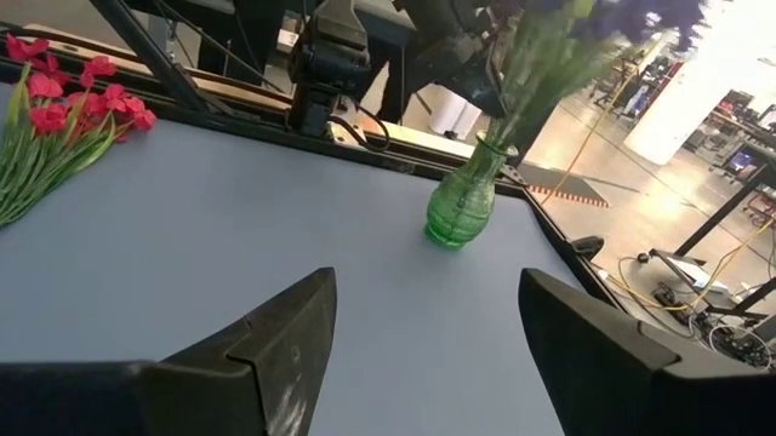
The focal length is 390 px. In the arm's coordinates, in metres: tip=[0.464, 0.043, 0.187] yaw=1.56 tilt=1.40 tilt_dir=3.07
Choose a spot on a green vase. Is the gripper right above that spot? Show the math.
Green vase: at (461, 210)
Where the gripper would land: below the picture
Error right in the picture ≈ 0.108 m
Error up in the picture ≈ 0.297 m
Picture right, in the arm's axes = (cos(yaw), sin(yaw)) = (cos(1.56), sin(1.56)) = (0.011, 1.000)
Picture up, in the arm's axes = (-sin(yaw), cos(yaw)) = (-1.000, 0.011)
Move = error right · picture right + error up · picture up = 0.108 · (0.011, 1.000) + 0.297 · (-1.000, 0.011) = (-0.296, 0.111) m
Goal = tip + move = (0.464, 0.043) + (-0.296, 0.111) = (0.168, 0.154) m
Distance to move = √((-0.296)² + 0.111²) = 0.316 m
Lined up (within 0.02 m)? 0.316 ≥ 0.02, so no
